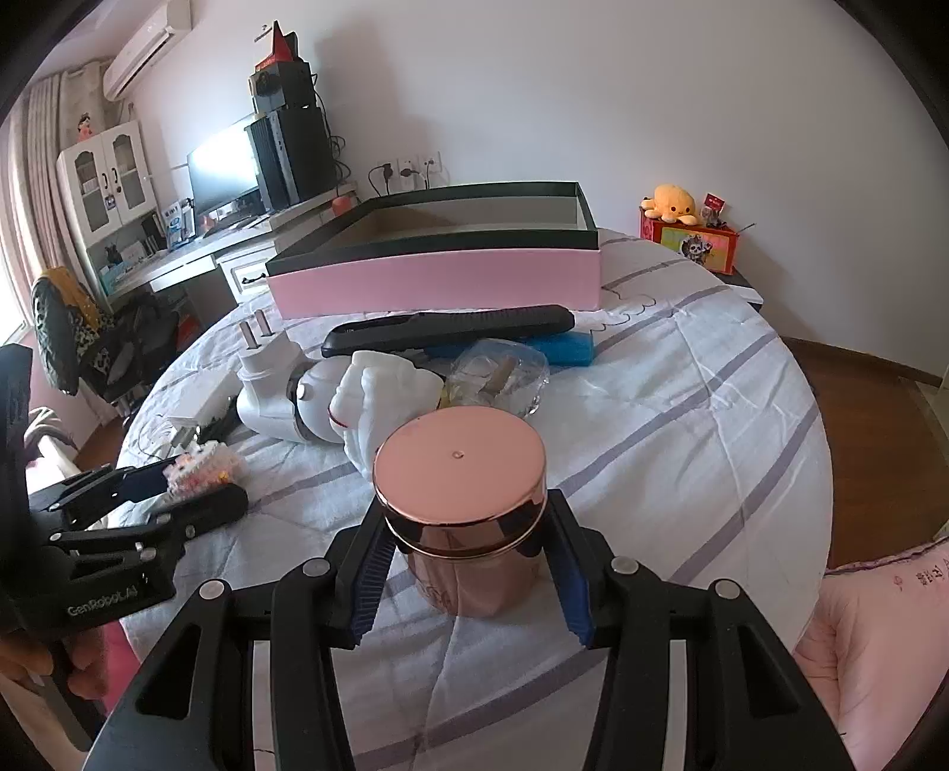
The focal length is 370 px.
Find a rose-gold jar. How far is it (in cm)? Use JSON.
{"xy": [459, 480], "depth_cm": 8.8}
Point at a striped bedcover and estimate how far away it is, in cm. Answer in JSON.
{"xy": [687, 445], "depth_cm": 14.4}
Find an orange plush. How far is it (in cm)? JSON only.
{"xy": [670, 201], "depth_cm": 88.4}
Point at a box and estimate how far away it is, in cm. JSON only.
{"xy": [502, 245], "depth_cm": 22.8}
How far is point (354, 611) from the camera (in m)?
0.065
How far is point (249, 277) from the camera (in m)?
1.003
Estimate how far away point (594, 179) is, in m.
1.053
